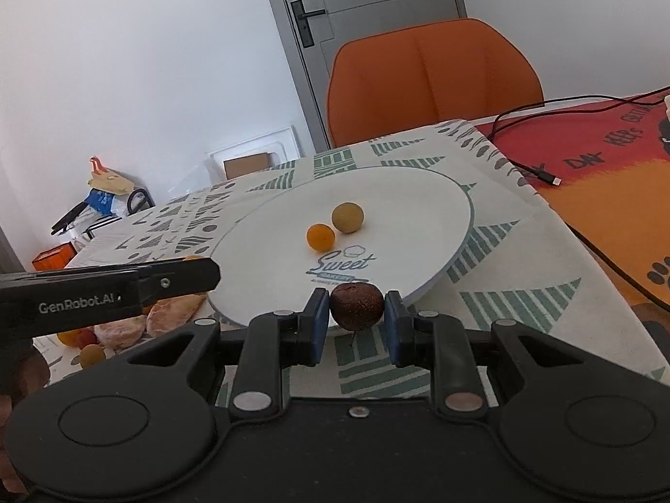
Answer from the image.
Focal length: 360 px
the yellow-green fruit at column 347, row 216 span across: 0.03 meters
distance camera to the yellow-green fruit at column 347, row 216: 0.30 meters
depth to the smaller orange at column 320, row 237: 0.29 meters
